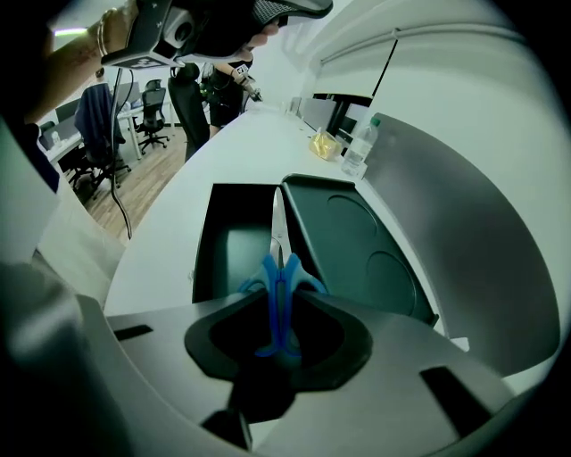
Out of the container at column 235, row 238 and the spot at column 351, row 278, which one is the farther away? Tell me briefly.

Farther: the container at column 235, row 238

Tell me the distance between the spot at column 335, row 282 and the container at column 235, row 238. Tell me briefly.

Around 14.6 cm, point to point.

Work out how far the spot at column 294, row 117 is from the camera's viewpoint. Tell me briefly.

About 130.4 cm.

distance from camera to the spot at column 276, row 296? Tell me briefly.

About 9.6 cm.

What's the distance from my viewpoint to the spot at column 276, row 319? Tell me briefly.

9.3 cm.

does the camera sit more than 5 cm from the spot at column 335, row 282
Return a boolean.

True

